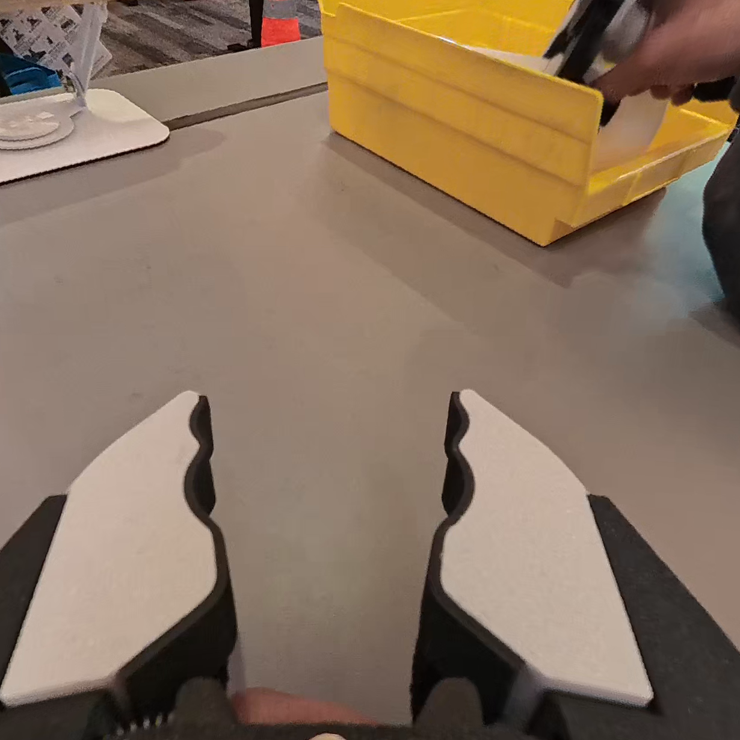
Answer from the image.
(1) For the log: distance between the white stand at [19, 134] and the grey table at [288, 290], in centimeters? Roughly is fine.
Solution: Somewhere around 32 centimeters.
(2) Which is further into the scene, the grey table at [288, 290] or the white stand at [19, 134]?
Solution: It's the white stand.
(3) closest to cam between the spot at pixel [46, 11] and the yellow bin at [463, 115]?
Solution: The yellow bin at [463, 115] is closer.
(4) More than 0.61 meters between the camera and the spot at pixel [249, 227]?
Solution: No.
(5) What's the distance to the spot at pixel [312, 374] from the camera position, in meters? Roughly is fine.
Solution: It's 0.27 meters away.
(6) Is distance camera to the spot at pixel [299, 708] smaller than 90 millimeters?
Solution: No.
